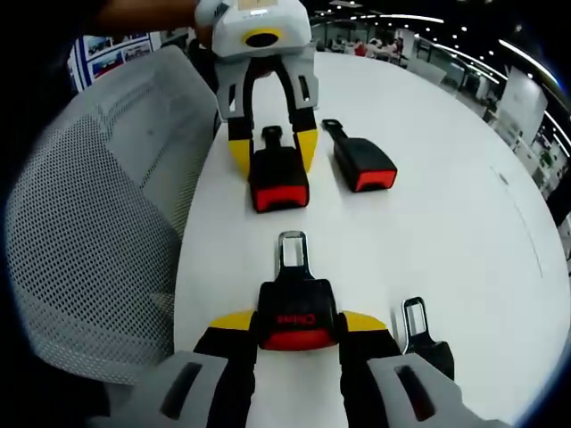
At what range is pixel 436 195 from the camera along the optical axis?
0.187 metres

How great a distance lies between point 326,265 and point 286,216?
0.058 meters

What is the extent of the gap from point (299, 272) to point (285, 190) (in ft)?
0.228

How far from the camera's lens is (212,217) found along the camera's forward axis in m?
0.175

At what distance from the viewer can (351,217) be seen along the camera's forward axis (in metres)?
0.172

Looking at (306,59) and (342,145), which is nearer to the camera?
(306,59)

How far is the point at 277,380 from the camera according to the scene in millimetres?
97

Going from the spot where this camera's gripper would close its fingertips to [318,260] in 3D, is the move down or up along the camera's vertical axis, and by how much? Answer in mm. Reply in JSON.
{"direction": "up", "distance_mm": 29}

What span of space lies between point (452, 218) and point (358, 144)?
14.9 cm

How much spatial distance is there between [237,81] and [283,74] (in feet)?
0.148

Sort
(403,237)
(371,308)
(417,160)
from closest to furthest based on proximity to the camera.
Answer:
1. (371,308)
2. (403,237)
3. (417,160)

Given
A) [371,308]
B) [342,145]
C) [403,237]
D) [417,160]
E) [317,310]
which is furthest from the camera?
[417,160]

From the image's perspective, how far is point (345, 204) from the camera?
0.592 feet

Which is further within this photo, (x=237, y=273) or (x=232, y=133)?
(x=232, y=133)

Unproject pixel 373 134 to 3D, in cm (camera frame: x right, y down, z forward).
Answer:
(13.1, -13.8, 25.9)

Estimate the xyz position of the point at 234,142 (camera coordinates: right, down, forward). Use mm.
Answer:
(-56, -77, 168)

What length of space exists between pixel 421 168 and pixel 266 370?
0.959 ft

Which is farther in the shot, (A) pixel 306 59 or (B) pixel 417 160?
(B) pixel 417 160

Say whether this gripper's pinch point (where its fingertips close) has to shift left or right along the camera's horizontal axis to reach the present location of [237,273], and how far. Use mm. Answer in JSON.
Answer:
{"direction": "left", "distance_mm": 47}

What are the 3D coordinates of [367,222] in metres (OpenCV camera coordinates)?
(0.071, 0.002, 0.168)

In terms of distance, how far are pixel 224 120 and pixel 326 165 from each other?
12.5cm

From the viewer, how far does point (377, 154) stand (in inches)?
7.03

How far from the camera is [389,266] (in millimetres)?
143

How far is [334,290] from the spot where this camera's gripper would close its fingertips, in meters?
0.031

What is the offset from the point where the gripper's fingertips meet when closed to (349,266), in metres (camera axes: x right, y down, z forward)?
(0.043, -0.025, 0.020)

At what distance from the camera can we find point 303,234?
0.511ft

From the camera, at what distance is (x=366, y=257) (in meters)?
0.149
